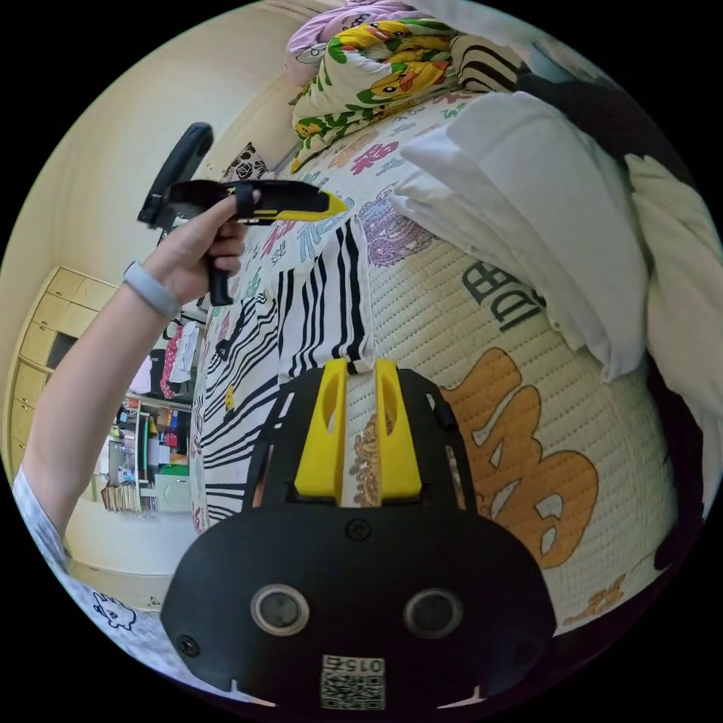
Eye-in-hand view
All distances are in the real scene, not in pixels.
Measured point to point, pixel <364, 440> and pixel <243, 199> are 9.7 inches apart.
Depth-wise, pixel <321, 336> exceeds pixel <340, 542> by 7.9 inches.
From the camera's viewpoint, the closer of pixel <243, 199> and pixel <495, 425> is pixel <495, 425>.
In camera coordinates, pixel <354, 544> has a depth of 1.6 inches.
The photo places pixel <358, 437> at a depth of 7.1 inches.
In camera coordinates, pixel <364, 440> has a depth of 6.9 inches.
